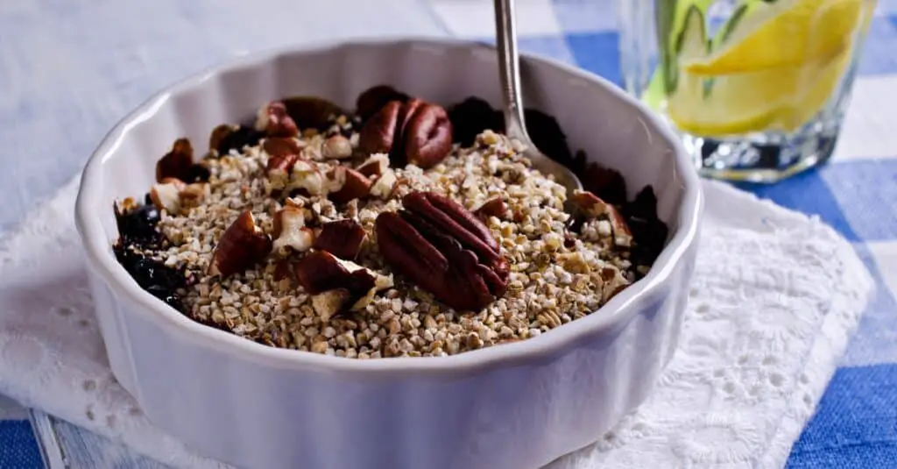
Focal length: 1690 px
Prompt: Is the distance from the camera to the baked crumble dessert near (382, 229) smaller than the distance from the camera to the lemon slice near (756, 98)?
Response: Yes.

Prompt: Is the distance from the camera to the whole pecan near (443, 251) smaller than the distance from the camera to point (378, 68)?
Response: Yes.

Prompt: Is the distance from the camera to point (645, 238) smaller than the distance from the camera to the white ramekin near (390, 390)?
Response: No.

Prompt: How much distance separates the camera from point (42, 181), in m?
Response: Its depth is about 0.44m.

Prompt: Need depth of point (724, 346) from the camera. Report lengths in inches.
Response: It's 14in away.

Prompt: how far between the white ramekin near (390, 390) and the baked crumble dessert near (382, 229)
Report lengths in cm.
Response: That's roughly 5cm.

